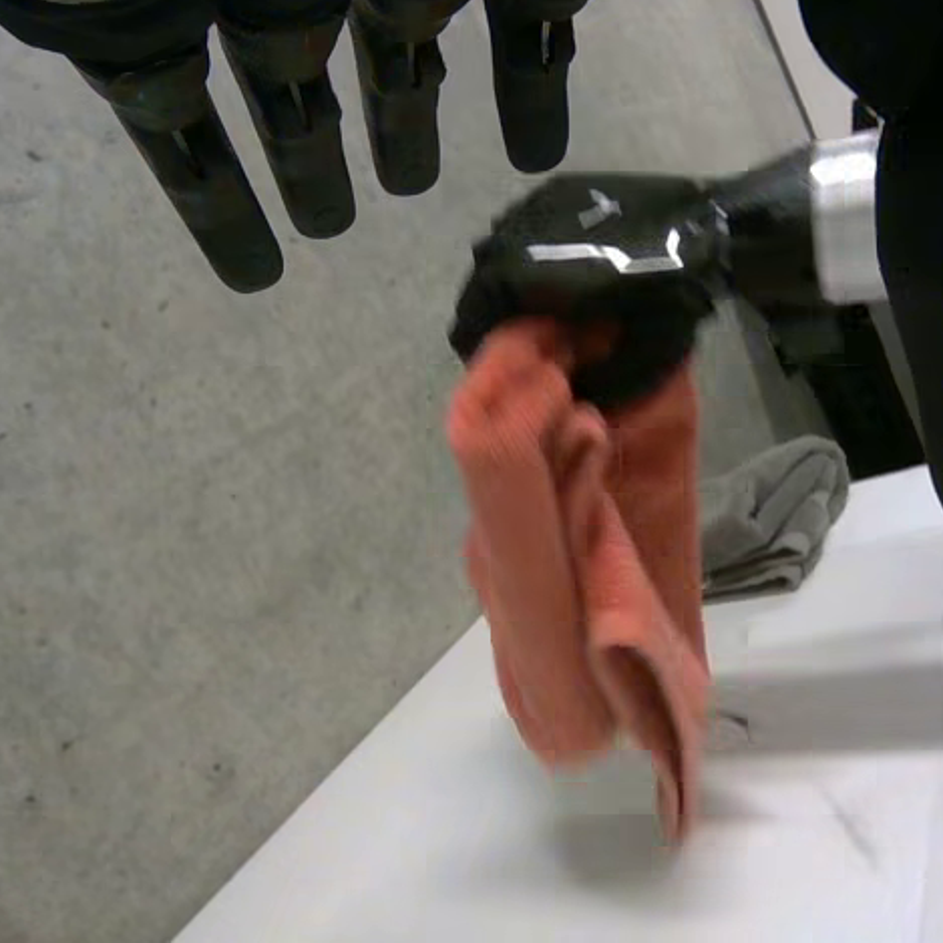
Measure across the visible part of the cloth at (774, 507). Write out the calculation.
Physical size ≈ 11.7 cm
Opposite edges: (772, 450), (777, 590)
Size in pixels = √((777 − 772)² + (590 − 450)²) = 140 px
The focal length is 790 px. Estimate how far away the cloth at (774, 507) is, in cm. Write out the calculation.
Distance from the camera = focal length × physical size ÷ size in pixels = 790 × 11.7 ÷ 140 = 66.0 cm
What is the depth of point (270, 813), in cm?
68.0
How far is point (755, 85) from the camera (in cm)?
221.9
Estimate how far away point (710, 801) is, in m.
0.44
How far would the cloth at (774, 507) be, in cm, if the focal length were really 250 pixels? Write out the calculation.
Distance from the camera = focal length × physical size ÷ size in pixels = 250 × 11.7 ÷ 140 = 20.9 cm
